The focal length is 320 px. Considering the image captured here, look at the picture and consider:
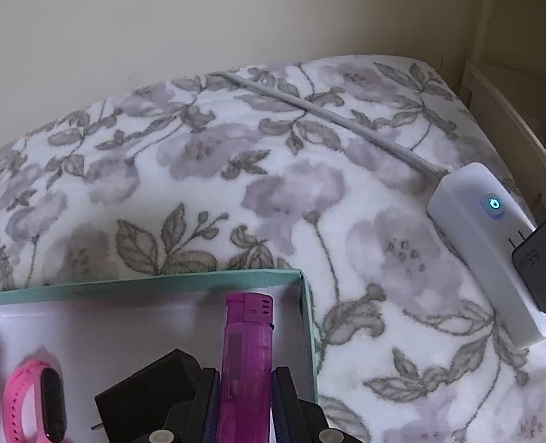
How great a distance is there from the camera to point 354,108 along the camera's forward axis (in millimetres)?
259

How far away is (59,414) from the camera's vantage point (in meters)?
0.121

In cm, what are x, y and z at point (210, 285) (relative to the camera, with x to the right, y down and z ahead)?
(-3.0, 3.1, 15.2)

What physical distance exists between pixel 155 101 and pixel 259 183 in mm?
157

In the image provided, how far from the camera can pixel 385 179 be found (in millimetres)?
211

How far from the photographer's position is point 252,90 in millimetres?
279

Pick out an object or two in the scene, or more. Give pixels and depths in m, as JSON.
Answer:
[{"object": "purple lighter", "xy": [246, 394], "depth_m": 0.101}, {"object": "white power strip", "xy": [491, 248], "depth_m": 0.152}, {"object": "black plug adapter", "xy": [142, 405], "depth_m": 0.111}, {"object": "pink wristband", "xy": [36, 410], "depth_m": 0.114}]

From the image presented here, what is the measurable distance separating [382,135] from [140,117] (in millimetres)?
211

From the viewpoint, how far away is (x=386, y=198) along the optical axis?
0.202 m

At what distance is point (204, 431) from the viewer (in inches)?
2.68

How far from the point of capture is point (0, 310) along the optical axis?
0.161 metres

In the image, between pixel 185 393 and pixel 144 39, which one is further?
pixel 144 39

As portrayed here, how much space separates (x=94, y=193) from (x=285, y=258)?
0.159m

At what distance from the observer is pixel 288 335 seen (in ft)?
0.505

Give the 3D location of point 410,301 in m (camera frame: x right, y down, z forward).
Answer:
(0.078, 0.041, 0.163)

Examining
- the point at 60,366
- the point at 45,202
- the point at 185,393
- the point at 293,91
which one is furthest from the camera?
the point at 293,91

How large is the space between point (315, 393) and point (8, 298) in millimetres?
198

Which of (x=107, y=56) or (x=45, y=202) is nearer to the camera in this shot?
(x=45, y=202)
